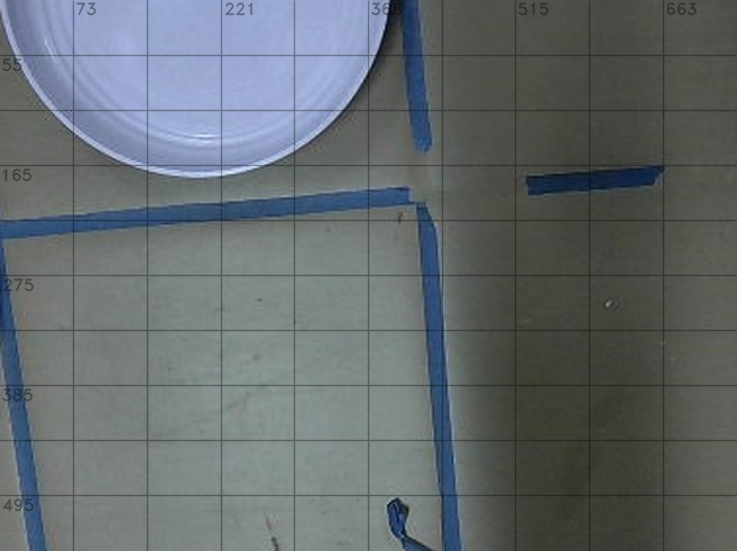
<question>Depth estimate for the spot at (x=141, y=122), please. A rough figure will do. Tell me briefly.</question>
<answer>That's 49 cm.</answer>
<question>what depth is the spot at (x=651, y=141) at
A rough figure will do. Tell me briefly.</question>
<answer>I'd estimate 48 cm.</answer>
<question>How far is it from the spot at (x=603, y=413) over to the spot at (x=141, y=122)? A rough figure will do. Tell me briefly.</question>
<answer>They're about 30 cm apart.</answer>
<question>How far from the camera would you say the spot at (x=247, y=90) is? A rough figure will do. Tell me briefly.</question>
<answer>Approximately 48 cm.</answer>
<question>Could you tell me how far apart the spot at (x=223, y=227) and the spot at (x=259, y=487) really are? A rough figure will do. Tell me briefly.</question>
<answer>They're about 15 cm apart.</answer>
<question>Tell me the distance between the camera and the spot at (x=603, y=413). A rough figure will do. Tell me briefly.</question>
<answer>The depth is 50 cm.</answer>
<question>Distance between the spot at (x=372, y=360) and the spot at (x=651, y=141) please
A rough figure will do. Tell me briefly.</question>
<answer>About 19 cm, straight-line.</answer>
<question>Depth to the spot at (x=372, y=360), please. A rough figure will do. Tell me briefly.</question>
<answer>50 cm, roughly.</answer>
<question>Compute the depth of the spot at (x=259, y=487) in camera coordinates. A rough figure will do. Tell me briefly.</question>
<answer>Maybe 52 cm.</answer>
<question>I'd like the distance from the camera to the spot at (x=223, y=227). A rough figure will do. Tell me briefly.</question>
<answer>It's roughly 50 cm from the lens.</answer>
